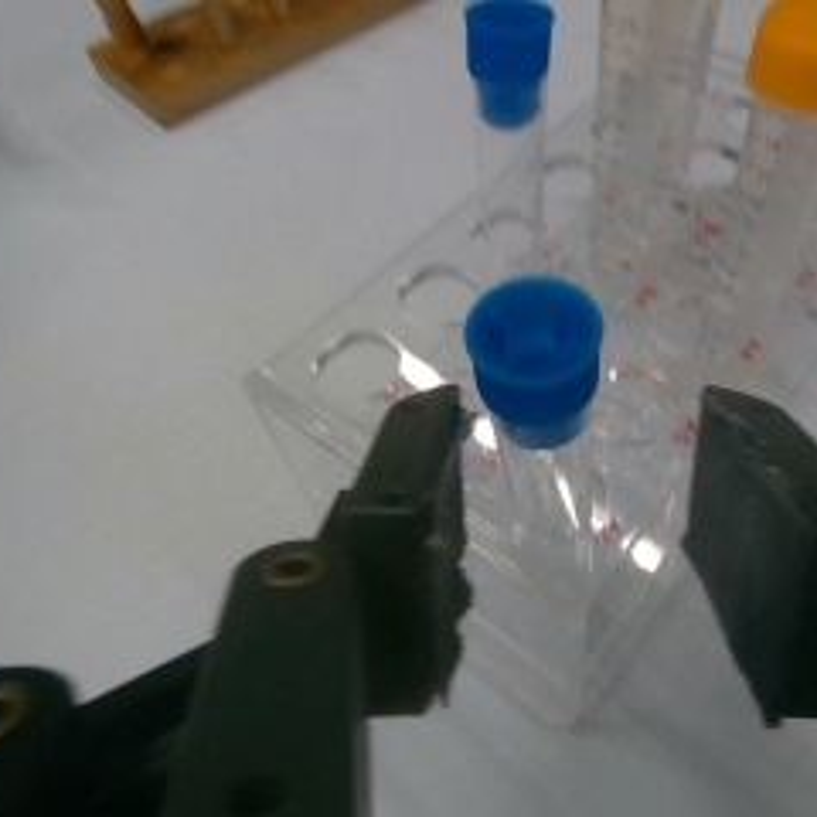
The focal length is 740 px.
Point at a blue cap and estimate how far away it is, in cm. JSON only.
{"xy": [536, 321], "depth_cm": 8.2}
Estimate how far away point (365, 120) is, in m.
0.322
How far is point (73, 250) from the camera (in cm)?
28.2
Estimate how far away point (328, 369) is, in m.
0.149
